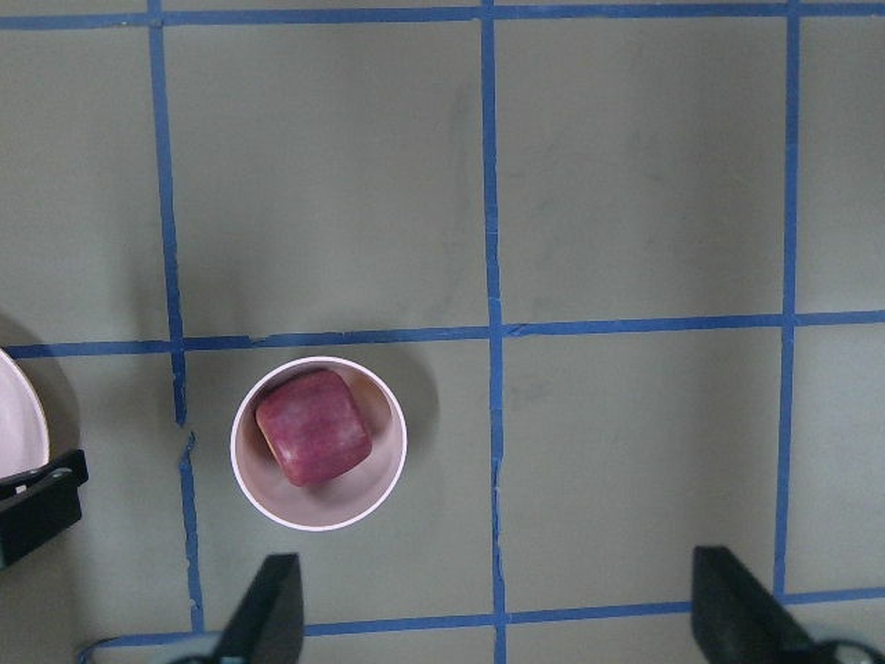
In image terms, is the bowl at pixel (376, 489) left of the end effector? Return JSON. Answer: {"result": true}
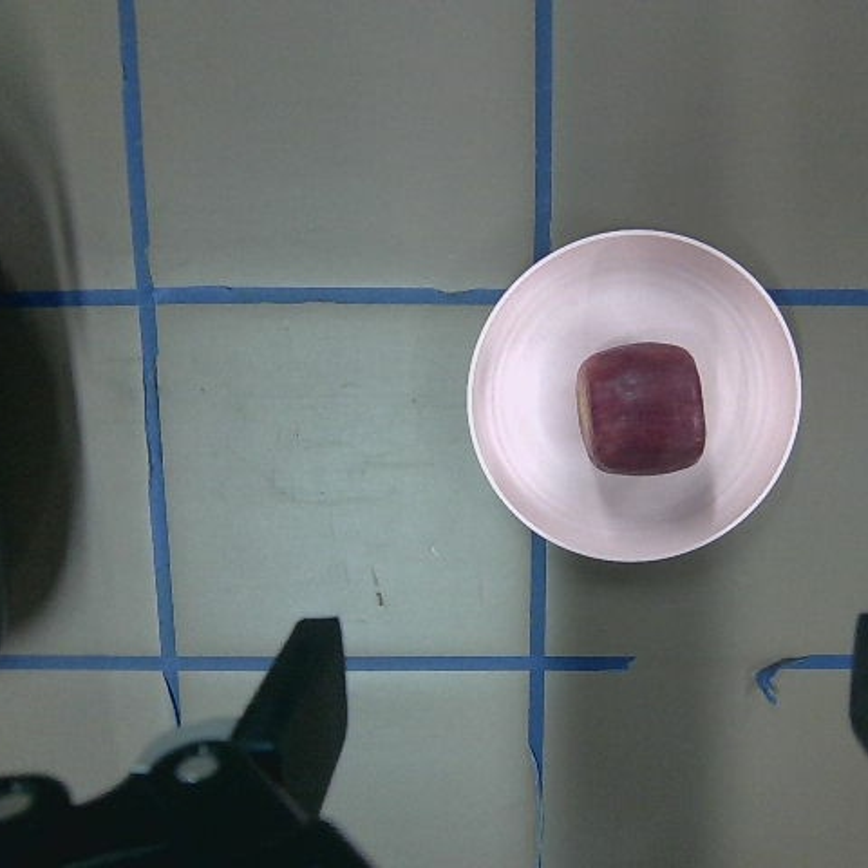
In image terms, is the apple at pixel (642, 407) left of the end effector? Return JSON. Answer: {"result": false}
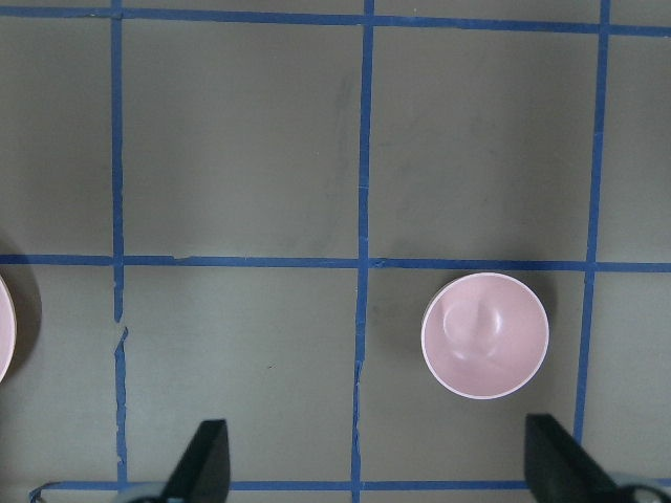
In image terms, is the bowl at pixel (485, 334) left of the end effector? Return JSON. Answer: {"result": false}
